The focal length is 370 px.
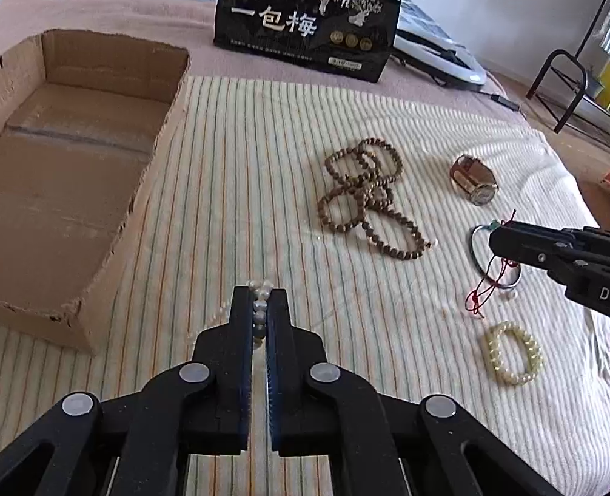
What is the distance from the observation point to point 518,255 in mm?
197

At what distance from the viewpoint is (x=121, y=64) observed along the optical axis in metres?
0.285

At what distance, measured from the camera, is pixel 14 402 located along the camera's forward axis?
0.150 m

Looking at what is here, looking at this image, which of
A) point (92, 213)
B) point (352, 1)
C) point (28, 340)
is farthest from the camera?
point (352, 1)

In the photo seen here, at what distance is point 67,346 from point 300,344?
154mm

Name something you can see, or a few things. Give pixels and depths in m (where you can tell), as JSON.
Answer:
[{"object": "open cardboard box", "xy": [31, 178], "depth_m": 0.223}, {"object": "metal rack", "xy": [579, 86]}, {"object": "cream bead bracelet", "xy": [513, 352]}, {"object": "white pearl necklace", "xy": [261, 292]}]

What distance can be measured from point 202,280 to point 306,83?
0.971 ft

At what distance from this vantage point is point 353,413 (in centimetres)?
6.6

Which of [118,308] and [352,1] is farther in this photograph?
[352,1]

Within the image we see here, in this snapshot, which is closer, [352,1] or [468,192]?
[468,192]

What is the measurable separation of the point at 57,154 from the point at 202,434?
0.901 feet

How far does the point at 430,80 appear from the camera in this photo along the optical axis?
549 mm

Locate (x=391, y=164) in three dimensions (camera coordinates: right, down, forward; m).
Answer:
(0.089, -0.082, 0.366)

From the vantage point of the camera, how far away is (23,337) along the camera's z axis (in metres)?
0.172

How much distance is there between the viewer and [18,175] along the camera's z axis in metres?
0.220

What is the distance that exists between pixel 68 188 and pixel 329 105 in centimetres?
28.7

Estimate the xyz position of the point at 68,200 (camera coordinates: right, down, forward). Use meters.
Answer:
(-0.167, -0.030, 0.226)

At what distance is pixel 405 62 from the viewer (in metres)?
0.537
